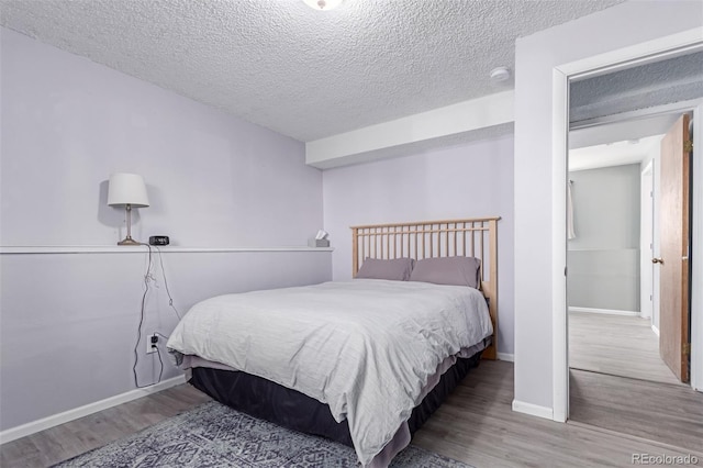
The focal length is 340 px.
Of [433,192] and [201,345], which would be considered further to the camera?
[433,192]

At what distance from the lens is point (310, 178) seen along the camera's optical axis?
4.21m

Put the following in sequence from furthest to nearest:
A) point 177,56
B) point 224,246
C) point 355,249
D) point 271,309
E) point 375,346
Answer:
point 355,249 → point 224,246 → point 177,56 → point 271,309 → point 375,346

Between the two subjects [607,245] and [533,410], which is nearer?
[533,410]

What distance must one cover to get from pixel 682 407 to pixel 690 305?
758 millimetres

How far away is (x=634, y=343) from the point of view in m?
3.43

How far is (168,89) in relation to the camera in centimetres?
275

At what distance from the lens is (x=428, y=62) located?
2.40m

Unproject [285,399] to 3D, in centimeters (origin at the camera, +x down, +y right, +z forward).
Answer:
(87, -35, 179)

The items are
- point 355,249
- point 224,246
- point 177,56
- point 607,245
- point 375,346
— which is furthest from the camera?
point 607,245

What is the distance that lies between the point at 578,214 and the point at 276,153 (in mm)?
4511

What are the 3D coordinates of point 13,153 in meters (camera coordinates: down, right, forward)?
(-0.47, -1.96, 1.99)

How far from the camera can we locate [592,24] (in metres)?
1.92

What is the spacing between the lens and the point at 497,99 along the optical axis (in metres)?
2.90

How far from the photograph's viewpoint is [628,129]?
3039 mm

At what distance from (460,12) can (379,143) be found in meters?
1.69

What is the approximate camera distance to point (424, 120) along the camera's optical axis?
3268 mm

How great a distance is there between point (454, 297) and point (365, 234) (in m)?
1.76

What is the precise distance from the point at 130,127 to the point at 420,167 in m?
2.65

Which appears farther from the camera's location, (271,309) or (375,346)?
(271,309)

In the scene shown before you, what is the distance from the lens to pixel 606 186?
493 centimetres

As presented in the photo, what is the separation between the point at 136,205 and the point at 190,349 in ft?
3.48

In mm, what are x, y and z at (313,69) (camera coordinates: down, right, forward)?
(-1195, -276, 2486)
